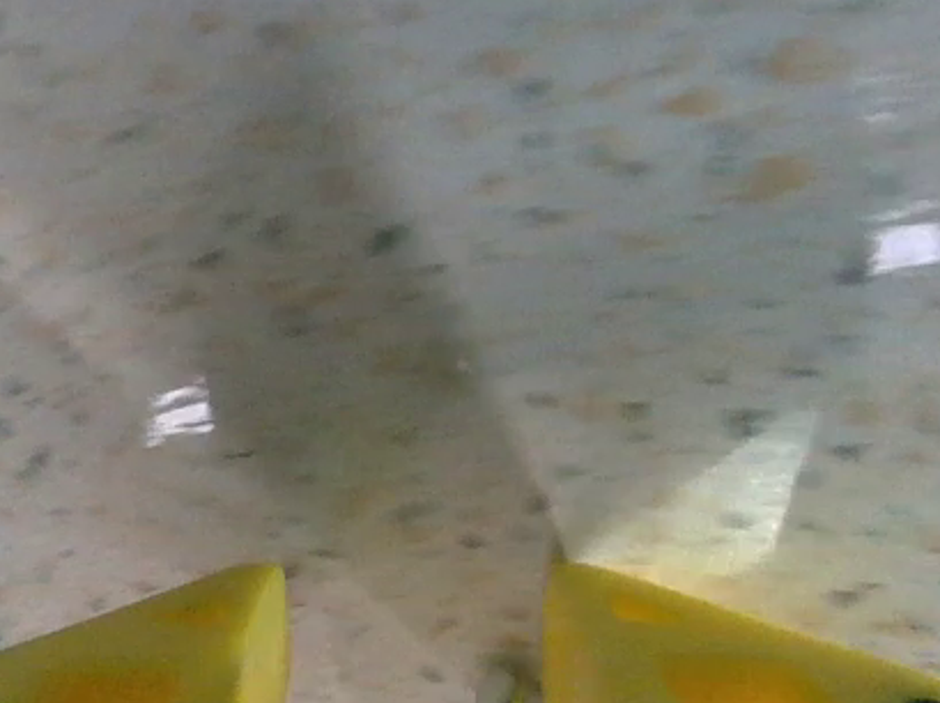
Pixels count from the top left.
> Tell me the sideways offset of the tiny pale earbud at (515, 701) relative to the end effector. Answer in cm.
right by 1.2 centimeters
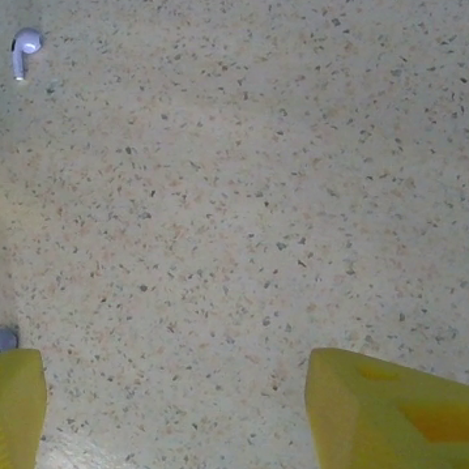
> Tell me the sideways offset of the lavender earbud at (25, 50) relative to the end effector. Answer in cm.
left by 9.1 centimeters
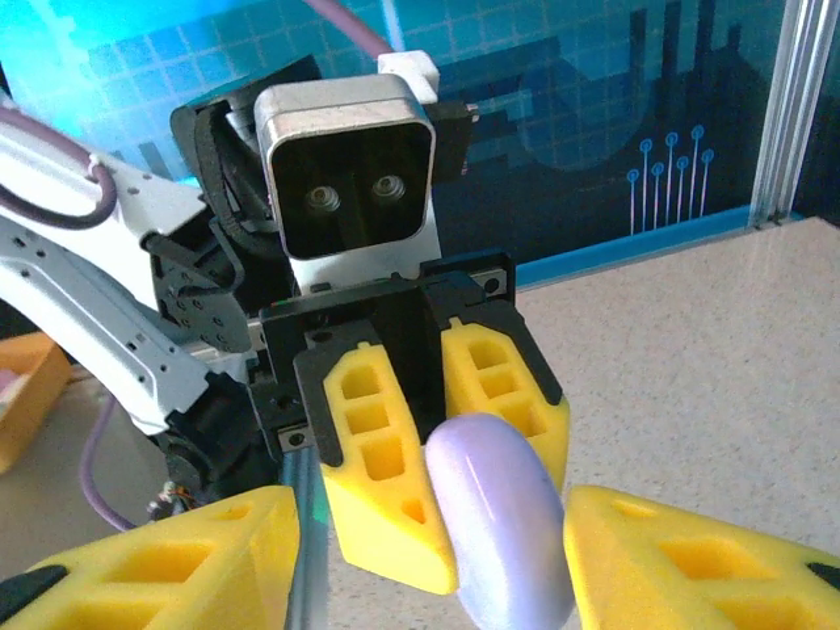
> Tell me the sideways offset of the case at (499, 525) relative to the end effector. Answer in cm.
right by 1.4 centimeters
